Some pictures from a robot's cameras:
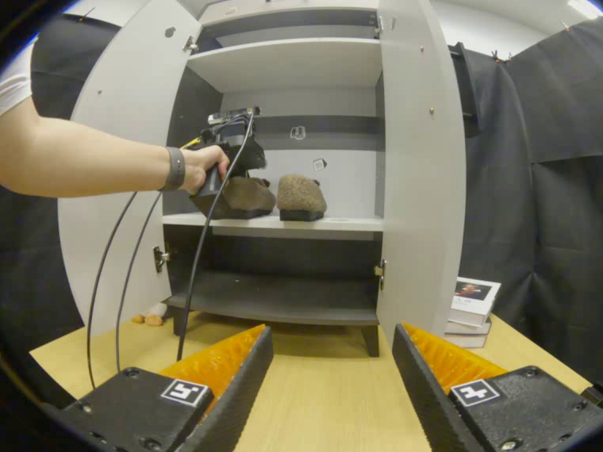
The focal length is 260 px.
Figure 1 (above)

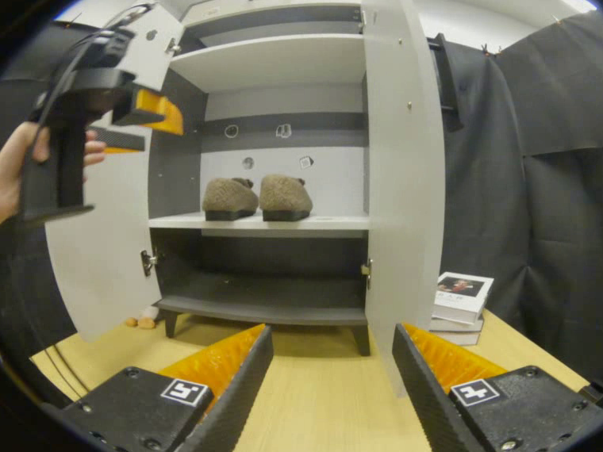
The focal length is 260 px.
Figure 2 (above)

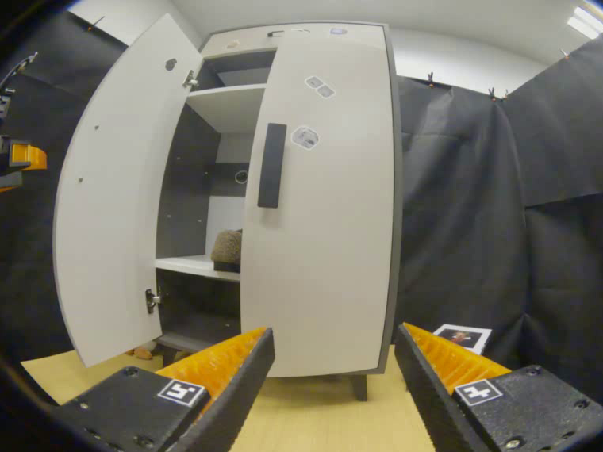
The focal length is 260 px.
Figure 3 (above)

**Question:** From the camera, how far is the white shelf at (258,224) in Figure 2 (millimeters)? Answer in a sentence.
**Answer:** From the lens, the white shelf at (258,224) in Figure 2 is about 433mm away.

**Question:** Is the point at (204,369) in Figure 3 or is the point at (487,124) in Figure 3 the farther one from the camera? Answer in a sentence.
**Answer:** Measured from the camera, the farther of the point at (204,369) in Figure 3 and the point at (487,124) in Figure 3 is the point at (487,124) in Figure 3.

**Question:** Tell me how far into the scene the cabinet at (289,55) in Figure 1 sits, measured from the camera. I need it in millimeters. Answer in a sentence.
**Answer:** The camera depth at the cabinet at (289,55) in Figure 1 is 499mm.

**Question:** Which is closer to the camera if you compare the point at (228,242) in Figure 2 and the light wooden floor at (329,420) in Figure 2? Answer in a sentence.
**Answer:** Looking at the point at (228,242) in Figure 2 and the light wooden floor at (329,420) in Figure 2, the camera sits closer to the light wooden floor at (329,420) in Figure 2.

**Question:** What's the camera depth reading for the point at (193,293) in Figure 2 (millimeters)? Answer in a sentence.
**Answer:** The distance between the camera and the point at (193,293) in Figure 2 comes out to 514mm.

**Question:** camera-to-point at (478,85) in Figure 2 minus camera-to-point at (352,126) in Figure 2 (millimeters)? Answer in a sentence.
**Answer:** Behind the point at (352,126) in Figure 2, at a greater camera distance, sits the point at (478,85) in Figure 2, by 190mm.

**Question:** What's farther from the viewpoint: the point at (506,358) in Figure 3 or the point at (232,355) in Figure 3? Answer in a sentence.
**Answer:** Depth comparison of the point at (506,358) in Figure 3 and the point at (232,355) in Figure 3: the farther is the point at (506,358) in Figure 3.

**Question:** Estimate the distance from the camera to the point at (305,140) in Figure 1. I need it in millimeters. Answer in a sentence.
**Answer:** The camera is separated from the point at (305,140) in Figure 1 by 707mm.

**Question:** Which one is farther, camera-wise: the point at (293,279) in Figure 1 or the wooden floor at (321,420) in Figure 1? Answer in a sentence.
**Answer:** Of the point at (293,279) in Figure 1 and the wooden floor at (321,420) in Figure 1, the one with the larger depth is the point at (293,279) in Figure 1.

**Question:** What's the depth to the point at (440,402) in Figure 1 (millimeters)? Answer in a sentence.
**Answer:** The point at (440,402) in Figure 1 is at a depth of 58mm.

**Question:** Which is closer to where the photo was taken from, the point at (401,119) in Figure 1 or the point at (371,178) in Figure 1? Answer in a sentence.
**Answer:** Comparing the point at (401,119) in Figure 1 with the point at (371,178) in Figure 1, the nearer to the camera is the point at (401,119) in Figure 1.

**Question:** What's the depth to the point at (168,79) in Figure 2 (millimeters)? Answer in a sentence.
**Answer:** The camera depth at the point at (168,79) in Figure 2 is 484mm.

